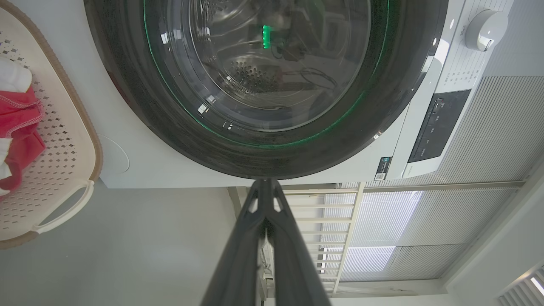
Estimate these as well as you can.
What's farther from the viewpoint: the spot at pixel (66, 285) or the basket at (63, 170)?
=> spot at pixel (66, 285)
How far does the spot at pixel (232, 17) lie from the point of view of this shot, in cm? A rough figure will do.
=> 32
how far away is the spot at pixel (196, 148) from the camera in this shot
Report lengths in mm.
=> 396
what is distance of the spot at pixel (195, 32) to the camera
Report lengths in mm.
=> 327
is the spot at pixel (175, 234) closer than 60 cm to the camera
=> no
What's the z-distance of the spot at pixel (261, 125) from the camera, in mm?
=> 408
